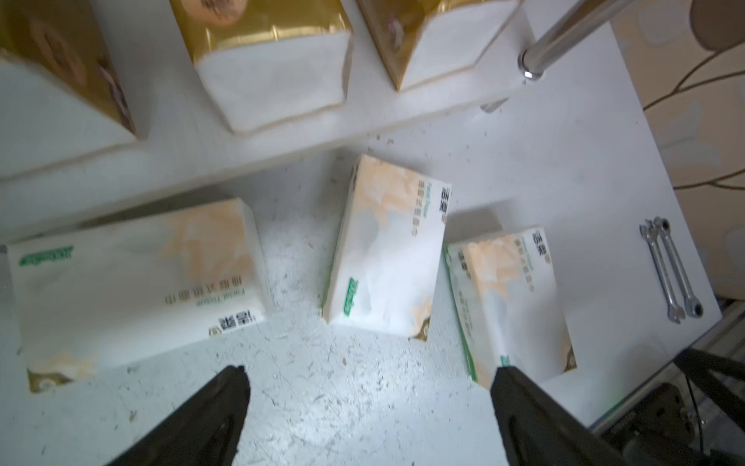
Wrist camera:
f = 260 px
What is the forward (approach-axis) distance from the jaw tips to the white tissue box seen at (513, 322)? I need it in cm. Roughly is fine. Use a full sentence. The approach depth from the fingertips to the white tissue box seen at (513, 322) is about 11 cm.
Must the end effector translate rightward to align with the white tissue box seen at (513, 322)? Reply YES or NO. YES.
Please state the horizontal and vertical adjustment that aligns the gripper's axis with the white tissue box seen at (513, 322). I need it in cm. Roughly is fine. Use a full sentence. To center the white tissue box seen at (513, 322) on the tool axis, the gripper moves 13 cm right and 8 cm down.
